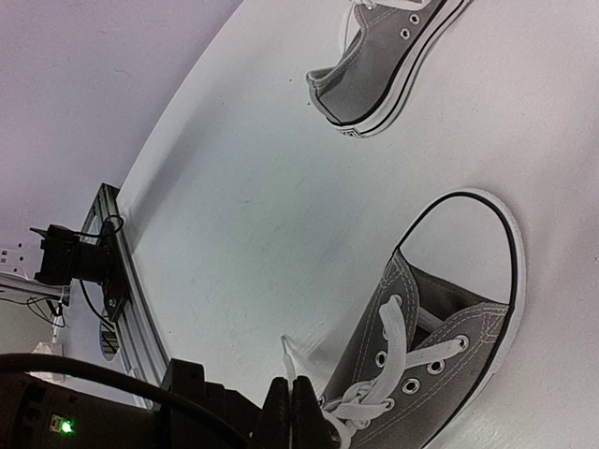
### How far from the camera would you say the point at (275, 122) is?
About 13.1 in

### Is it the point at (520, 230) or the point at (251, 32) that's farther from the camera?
The point at (251, 32)

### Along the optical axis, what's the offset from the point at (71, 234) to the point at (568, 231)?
About -10.6 in

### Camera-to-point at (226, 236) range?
About 13.2 in

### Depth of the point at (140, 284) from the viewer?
About 17.1 in

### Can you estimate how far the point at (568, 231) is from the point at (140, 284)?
About 19.4 in

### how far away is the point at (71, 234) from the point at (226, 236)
About 11.1 in

